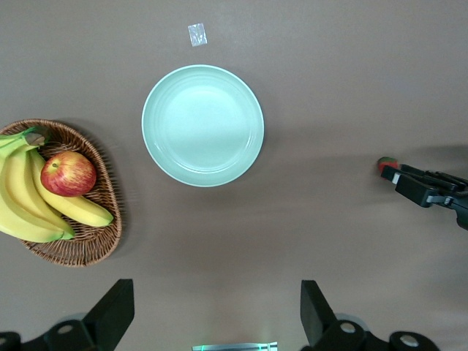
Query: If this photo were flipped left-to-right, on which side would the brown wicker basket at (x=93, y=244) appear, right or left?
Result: right
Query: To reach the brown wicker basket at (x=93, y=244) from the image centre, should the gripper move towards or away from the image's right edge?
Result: away from
